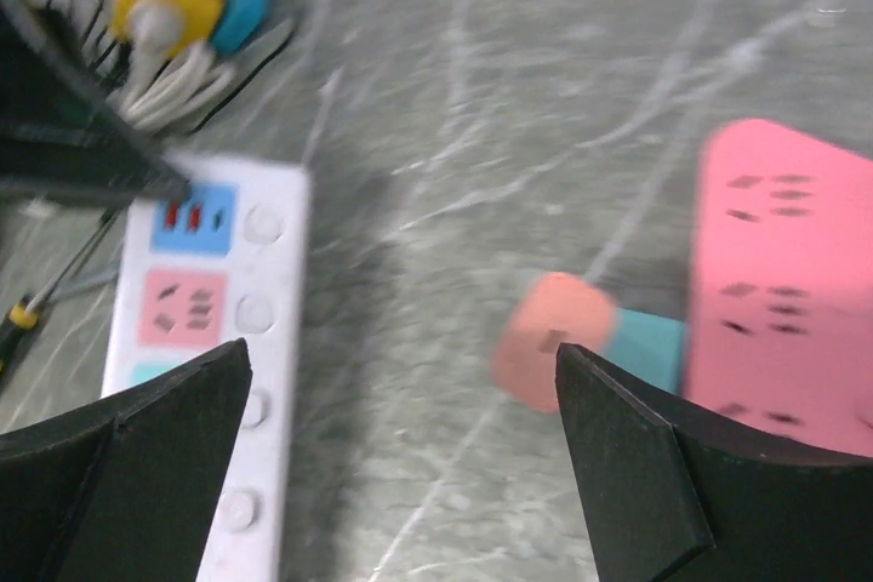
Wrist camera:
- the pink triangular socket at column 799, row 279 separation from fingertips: 134 millimetres
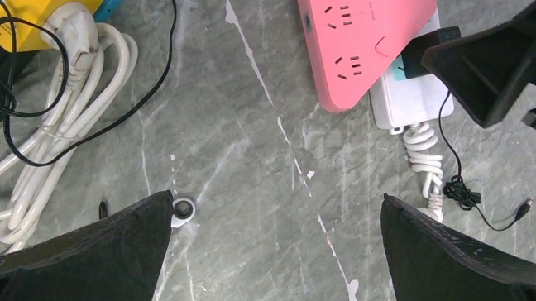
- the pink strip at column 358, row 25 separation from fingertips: 206 millimetres
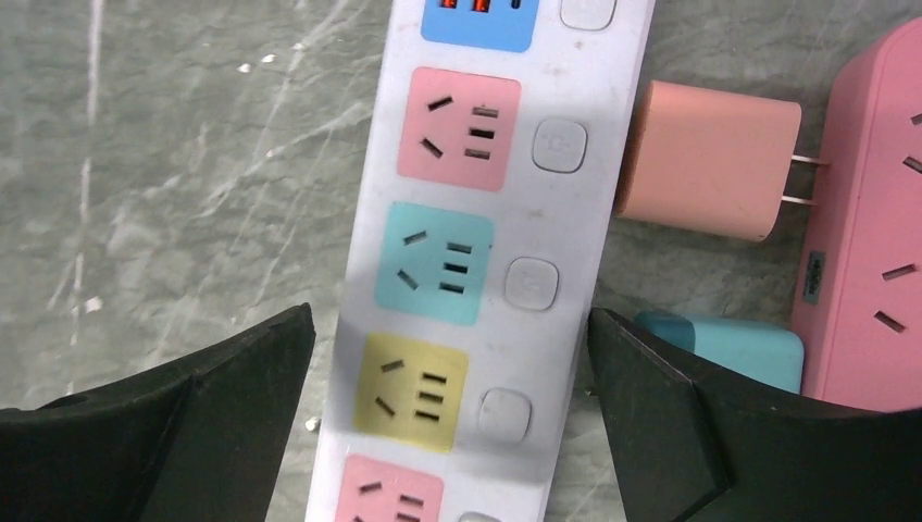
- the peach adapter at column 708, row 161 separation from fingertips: 88 millimetres
